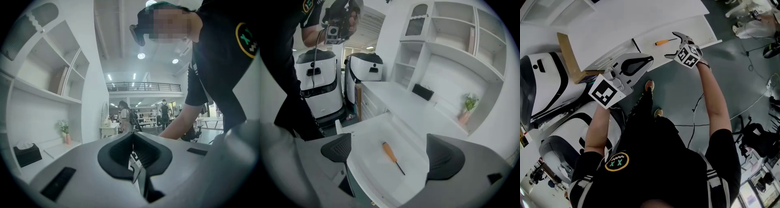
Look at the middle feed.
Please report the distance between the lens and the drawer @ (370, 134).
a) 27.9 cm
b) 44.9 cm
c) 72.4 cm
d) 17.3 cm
a
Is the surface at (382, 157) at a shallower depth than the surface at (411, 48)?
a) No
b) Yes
b
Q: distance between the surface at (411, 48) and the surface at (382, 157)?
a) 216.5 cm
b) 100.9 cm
b
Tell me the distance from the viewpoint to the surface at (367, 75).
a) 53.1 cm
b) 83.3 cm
b
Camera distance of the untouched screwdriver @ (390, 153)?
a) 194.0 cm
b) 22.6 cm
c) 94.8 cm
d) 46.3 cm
b
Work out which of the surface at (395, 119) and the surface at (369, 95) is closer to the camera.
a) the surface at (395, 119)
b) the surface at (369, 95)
a
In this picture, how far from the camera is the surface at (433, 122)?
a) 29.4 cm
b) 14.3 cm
a
